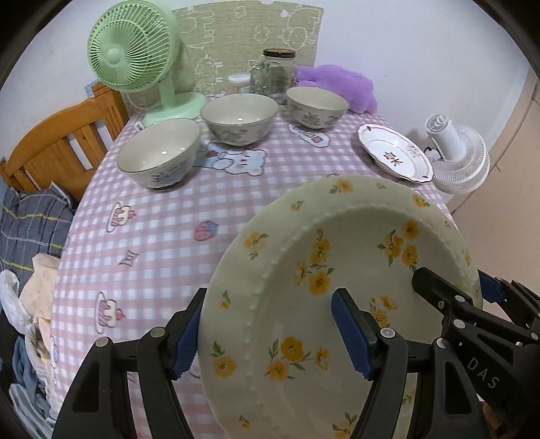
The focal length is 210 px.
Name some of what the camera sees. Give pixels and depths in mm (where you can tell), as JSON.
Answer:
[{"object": "green fan", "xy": [135, 57]}, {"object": "purple plush", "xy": [341, 84], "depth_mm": 391}, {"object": "glass jar", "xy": [278, 72]}, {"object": "wooden chair", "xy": [57, 148]}]

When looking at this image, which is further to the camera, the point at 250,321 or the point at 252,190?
the point at 252,190

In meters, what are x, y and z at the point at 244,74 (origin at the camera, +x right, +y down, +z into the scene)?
(-0.064, -0.372, 0.369)

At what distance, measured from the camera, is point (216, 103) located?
0.984 ft

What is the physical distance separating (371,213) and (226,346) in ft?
0.36

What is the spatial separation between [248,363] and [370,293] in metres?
0.09

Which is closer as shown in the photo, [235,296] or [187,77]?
[235,296]

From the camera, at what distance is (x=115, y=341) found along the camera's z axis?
167 millimetres

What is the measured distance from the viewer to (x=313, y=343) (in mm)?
113

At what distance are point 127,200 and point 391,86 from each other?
0.76 metres

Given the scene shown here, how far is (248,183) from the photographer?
29.0cm

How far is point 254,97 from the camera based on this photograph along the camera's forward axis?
31.4 cm

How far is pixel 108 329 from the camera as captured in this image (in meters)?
0.17

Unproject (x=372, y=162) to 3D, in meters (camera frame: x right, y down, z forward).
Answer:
(0.188, -0.139, 0.342)

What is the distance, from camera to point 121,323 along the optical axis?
0.18 metres

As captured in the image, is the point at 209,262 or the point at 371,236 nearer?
the point at 371,236

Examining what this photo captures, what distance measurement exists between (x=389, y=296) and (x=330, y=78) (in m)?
0.51

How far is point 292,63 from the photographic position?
0.34 metres
